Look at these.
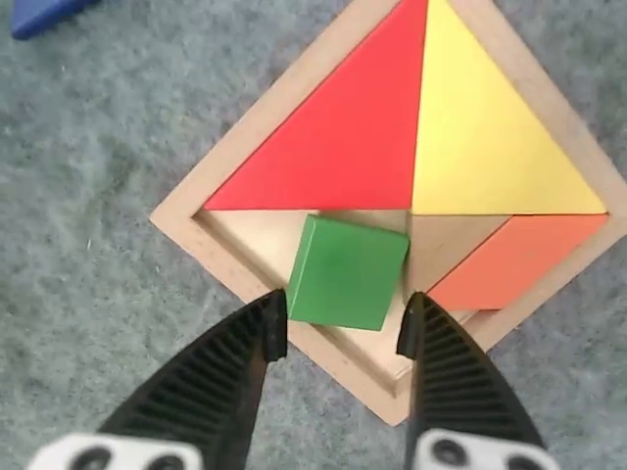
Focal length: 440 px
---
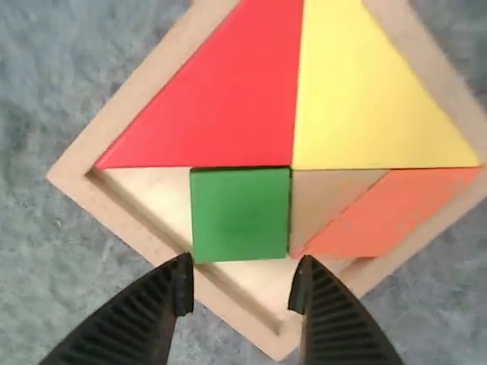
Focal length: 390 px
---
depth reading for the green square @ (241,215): 5.6 inches
